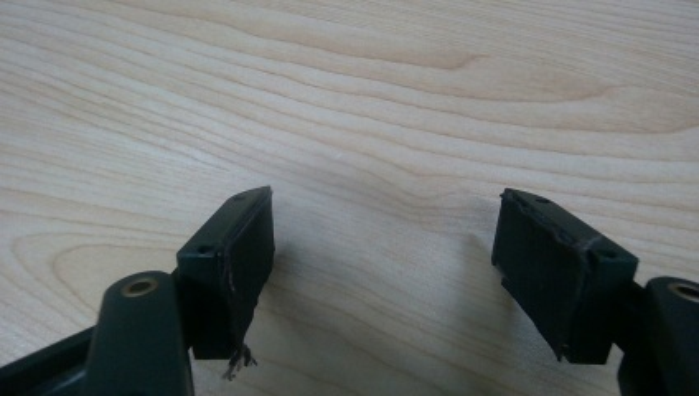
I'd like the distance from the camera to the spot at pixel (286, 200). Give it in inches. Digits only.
5

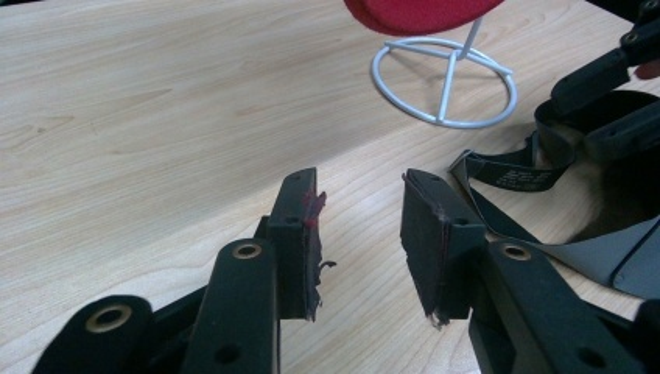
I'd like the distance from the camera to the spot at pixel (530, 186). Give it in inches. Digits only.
9

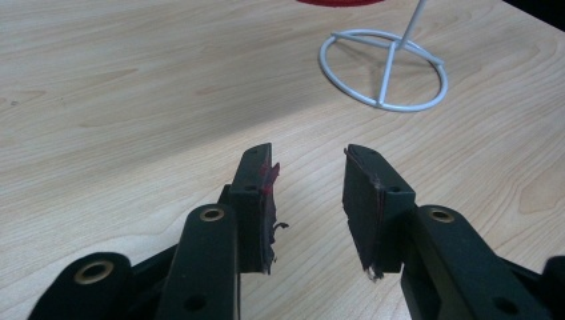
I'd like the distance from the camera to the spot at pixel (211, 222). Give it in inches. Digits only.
3

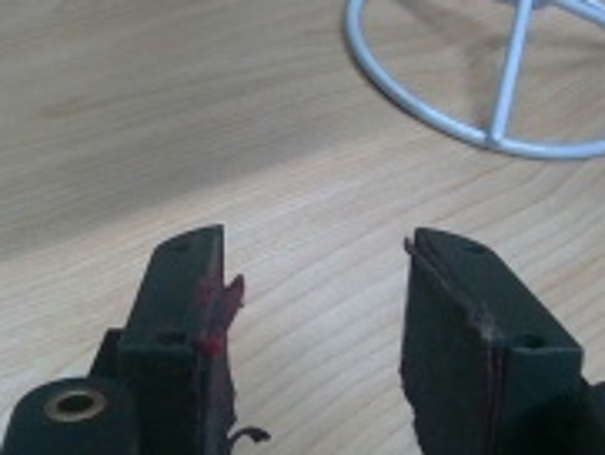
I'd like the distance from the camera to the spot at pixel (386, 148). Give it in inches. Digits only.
11

